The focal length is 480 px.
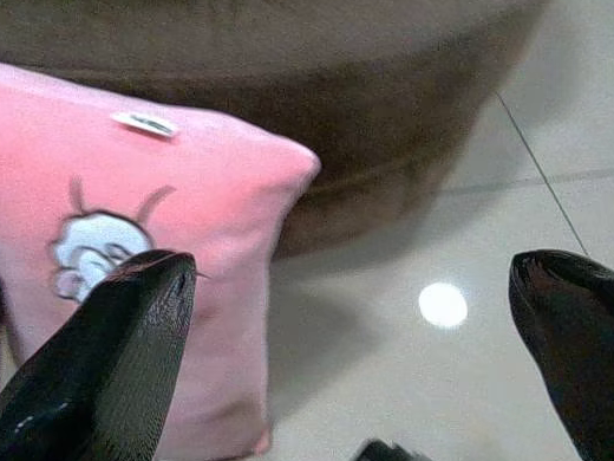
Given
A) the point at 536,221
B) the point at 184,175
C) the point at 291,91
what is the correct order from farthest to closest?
the point at 536,221
the point at 291,91
the point at 184,175

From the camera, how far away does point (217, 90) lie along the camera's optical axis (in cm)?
30.5

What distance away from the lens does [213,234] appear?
262mm

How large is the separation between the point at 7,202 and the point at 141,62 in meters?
0.109

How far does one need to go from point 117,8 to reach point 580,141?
2.455 ft

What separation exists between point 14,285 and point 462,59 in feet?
1.125

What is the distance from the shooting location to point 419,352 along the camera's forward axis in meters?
0.573

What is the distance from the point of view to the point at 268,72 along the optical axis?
307mm

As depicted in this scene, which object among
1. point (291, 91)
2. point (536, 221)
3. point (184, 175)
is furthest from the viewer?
point (536, 221)

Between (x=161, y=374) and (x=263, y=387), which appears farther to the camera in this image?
(x=263, y=387)

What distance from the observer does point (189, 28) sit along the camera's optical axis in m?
0.287

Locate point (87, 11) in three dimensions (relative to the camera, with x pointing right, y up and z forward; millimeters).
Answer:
(-129, 129, 282)

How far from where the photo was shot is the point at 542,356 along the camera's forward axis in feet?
0.301

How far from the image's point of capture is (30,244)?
0.861 feet

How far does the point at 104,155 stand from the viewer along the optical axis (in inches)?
10.02

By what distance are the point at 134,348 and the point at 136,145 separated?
206mm

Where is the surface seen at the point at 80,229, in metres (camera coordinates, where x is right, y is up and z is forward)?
(-0.122, 0.000, 0.259)

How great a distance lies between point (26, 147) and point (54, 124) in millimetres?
19

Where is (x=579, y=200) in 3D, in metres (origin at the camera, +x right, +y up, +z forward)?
(0.412, 0.046, 0.715)

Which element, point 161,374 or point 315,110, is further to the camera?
point 315,110

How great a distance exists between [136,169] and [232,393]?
7.70 inches

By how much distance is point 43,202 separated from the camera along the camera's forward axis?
0.842ft

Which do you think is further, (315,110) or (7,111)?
(315,110)
